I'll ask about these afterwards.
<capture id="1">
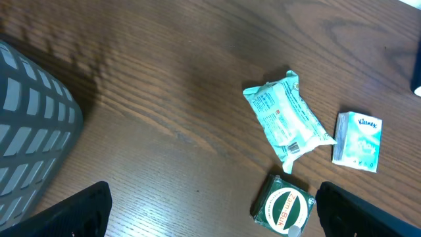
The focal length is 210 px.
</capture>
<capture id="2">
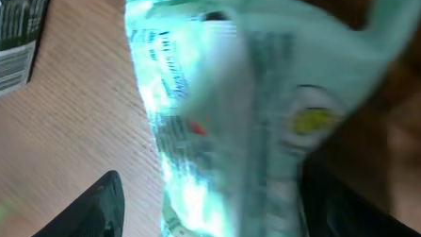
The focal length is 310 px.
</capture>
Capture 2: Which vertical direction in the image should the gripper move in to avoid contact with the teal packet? down
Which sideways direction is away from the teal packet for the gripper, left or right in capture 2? left
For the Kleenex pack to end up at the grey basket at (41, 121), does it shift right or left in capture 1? left
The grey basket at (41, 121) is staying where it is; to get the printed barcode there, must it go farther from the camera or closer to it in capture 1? closer
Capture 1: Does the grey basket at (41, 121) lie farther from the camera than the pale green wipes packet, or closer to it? closer
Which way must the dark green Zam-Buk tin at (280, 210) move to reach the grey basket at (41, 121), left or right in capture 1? left
